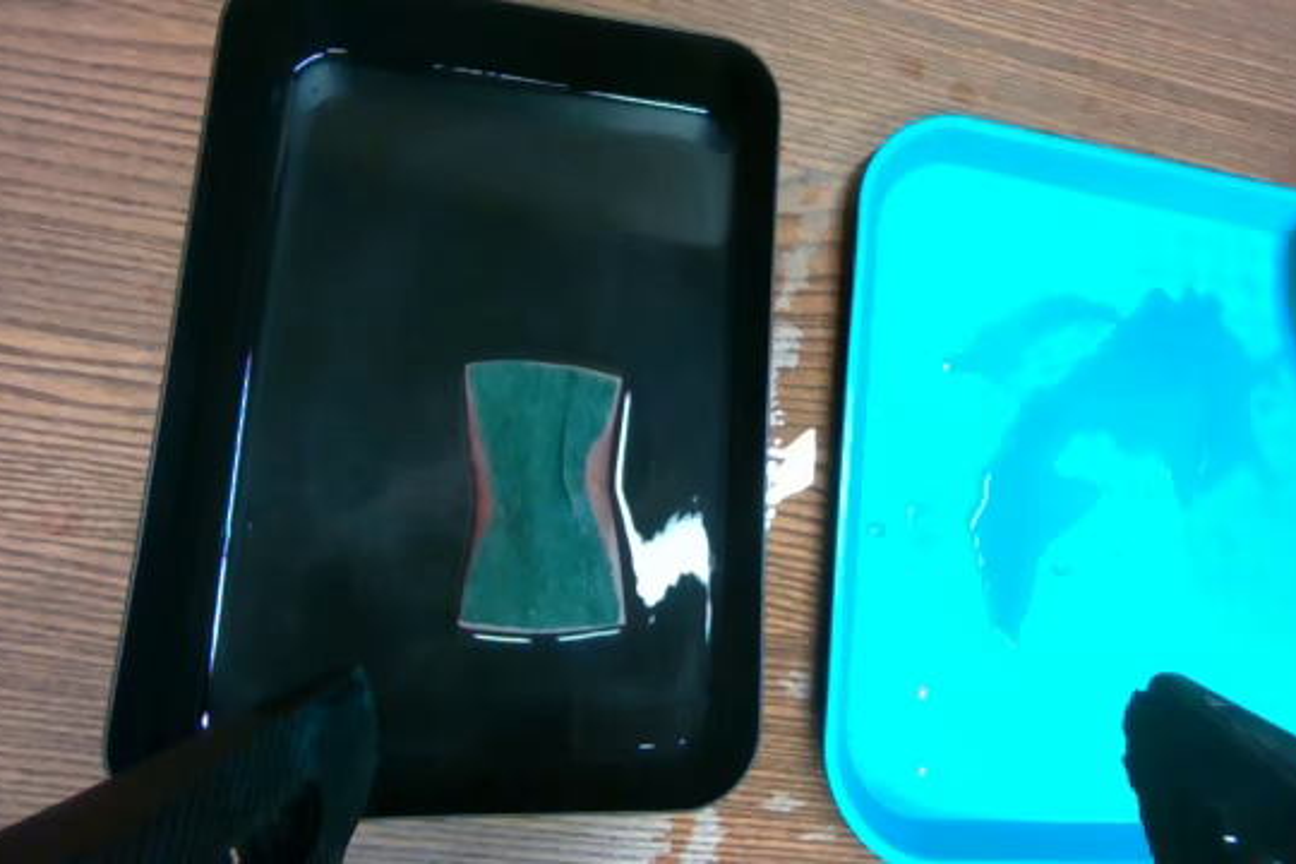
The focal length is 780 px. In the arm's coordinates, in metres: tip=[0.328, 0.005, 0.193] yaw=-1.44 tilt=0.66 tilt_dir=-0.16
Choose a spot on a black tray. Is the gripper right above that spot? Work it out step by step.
Black tray: at (296, 241)
Going straight down, the gripper lands at: (628, 617)
Offset right in the picture ≈ -0.125 m
Offset up in the picture ≈ 0.133 m
Picture right, in the arm's axes = (cos(yaw), sin(yaw)) = (cos(-1.44), sin(-1.44)) = (0.130, -0.991)
Picture up, in the arm's axes = (-sin(yaw), cos(yaw)) = (0.991, 0.130)
Move = offset right * picture right + offset up * picture up = -0.125 * (0.130, -0.991) + 0.133 * (0.991, 0.130) = (0.116, 0.141) m
Target = tip + move = (0.328, 0.005) + (0.116, 0.141) = (0.444, 0.146) m
Distance to move = sqrt(0.116^2 + 0.141^2) = 0.183 m
Lined up (within 0.02 m)? 0.183 >= 0.02, so no
